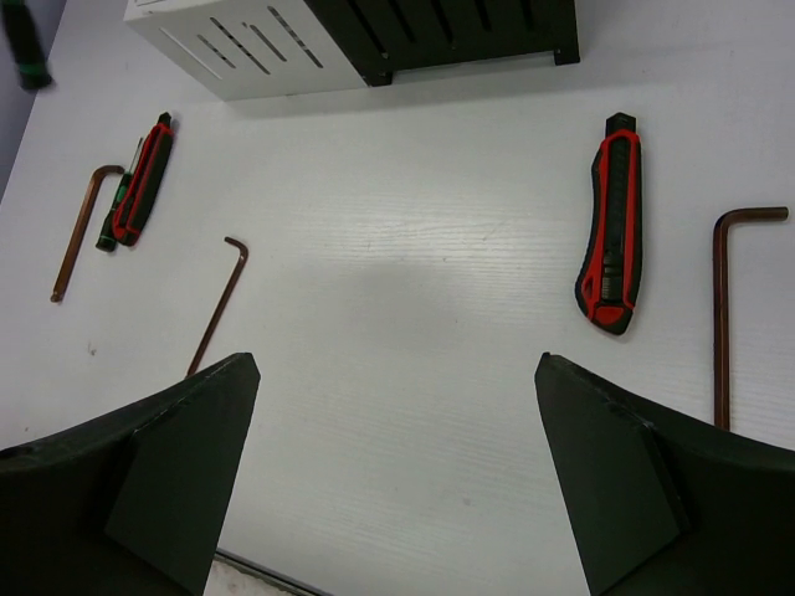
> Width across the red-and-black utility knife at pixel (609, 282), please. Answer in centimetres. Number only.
3.1
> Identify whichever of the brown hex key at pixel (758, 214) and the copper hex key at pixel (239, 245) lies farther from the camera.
copper hex key
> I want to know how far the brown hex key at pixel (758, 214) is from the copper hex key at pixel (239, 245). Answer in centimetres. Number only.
42.3
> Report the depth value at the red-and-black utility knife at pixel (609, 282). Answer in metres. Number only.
0.320
